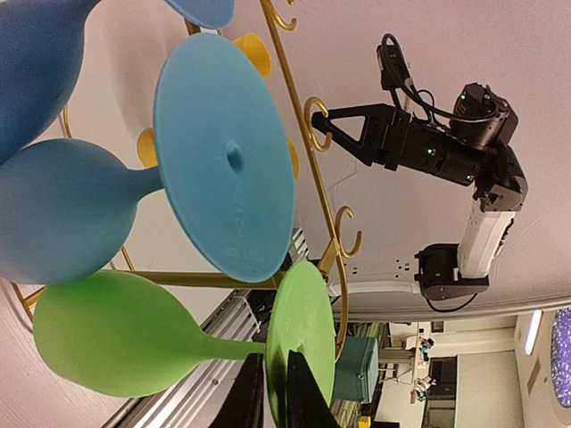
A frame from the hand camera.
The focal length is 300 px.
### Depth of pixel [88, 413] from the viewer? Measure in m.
Approx. 0.289 meters.

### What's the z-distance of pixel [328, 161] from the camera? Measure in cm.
Approx. 72.5 centimeters.

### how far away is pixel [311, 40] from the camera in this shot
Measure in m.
Approx. 0.613 meters.

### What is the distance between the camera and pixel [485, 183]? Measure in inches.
Approx. 11.9 inches.

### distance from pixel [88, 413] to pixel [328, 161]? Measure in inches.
Approx. 27.4 inches.

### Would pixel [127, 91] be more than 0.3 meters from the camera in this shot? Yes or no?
Yes.

